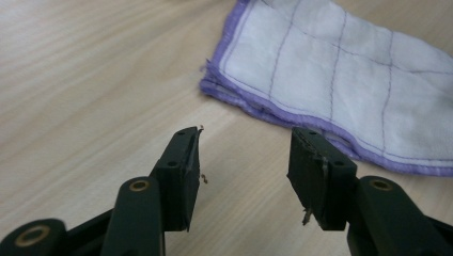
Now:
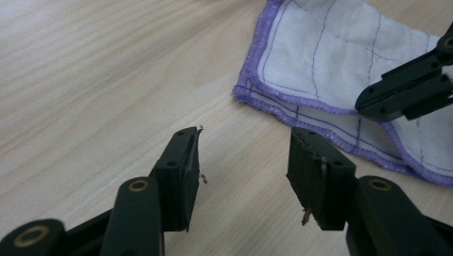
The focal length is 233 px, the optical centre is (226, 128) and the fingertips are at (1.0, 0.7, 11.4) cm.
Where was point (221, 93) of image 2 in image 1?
[187, 86]
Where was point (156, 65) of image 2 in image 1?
[124, 61]
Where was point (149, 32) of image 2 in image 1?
[118, 30]
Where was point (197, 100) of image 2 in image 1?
[163, 94]
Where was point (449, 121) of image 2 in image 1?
[412, 112]
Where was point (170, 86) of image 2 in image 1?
[137, 81]
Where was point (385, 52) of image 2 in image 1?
[350, 47]
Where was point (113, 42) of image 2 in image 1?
[82, 39]
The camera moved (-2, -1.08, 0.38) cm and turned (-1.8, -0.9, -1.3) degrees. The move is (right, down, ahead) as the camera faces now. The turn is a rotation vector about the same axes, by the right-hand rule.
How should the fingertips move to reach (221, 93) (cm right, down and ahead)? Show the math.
Same point in image 1: (187, 86)
Lens distortion: small
With the camera's turn undone = (187, 86) rotated by (1.8, 0.9, 1.3) degrees = (192, 78)
Parallax in x = 192 − 221 = -29 px
Pixels from centre = 192 − 226 = -34 px
Depth = (focal length × move right − pixels from centre × move ahead) ÷ parallax = (233 × (-2) − (-34) × 0.38) ÷ (-29) = (-466 − (-12.92)) ÷ (-29) = -453.08 ÷ (-29) = 15.6 cm
Right of the camera = (x − centre x) × depth ÷ focal length = (221 − 226) × 15.6 ÷ 233 = -0.3 cm
Down from the camera = (y − centre y) × depth ÷ focal length = (93 − 128) × 15.6 ÷ 233 = -2.3 cm
From the fingertips = (right, down, depth) − fingertips = (-0.3, -2.3, 15.6) − (1.0, 0.7, 11.4) = (-1.3, -3.0, 4.2) cm
Between the fingers? no
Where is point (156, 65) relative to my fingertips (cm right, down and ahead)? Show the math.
Same point in image 1: (124, 61)
Lens distortion: small
With the camera's turn undone = (124, 61) rotated by (1.8, 0.9, 1.3) degrees = (129, 51)
Parallax in x = 129 − 156 = -27 px
Pixels from centre = 129 − 226 = -97 px
Depth = (focal length × move right − pixels from centre × move ahead) ÷ parallax = (233 × (-2) − (-97) × 0.38) ÷ (-27) = (-466 − (-36.86)) ÷ (-27) = -429.14 ÷ (-27) = 15.9 cm
Right of the camera = (x − centre x) × depth ÷ focal length = (156 − 226) × 15.9 ÷ 233 = -4.8 cm
Down from the camera = (y − centre y) × depth ÷ focal length = (65 − 128) × 15.9 ÷ 233 = -4.3 cm
From the fingertips = (right, down, depth) − fingertips = (-4.8, -4.3, 15.9) − (1.0, 0.7, 11.4) = (-5.8, -5.0, 4.5) cm
Between the fingers? no
